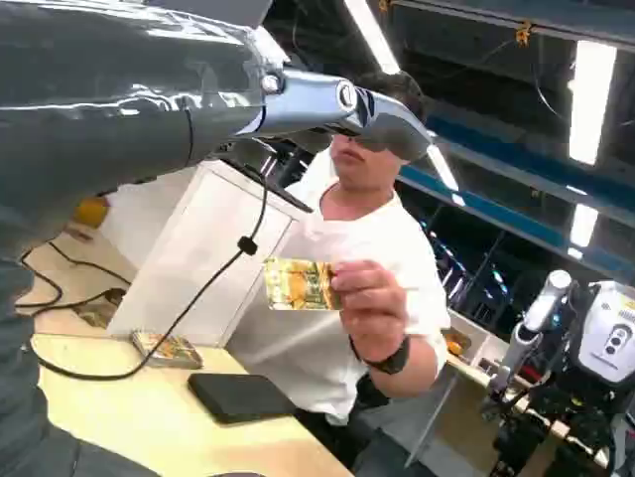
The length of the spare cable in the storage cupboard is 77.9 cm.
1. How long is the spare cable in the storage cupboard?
The spare cable is 77.9 cm long.
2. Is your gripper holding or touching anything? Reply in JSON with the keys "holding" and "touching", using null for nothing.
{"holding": null, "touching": null}
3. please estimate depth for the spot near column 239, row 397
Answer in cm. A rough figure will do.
54
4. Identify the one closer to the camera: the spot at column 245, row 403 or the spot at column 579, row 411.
spot at column 245, row 403
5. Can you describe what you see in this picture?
A person seated at a light wooden table holds up a yellowish card, with a dark robot arm in the foreground and a white and black robot in the background on the right.
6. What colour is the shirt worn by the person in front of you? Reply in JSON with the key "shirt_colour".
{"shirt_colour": "white"}
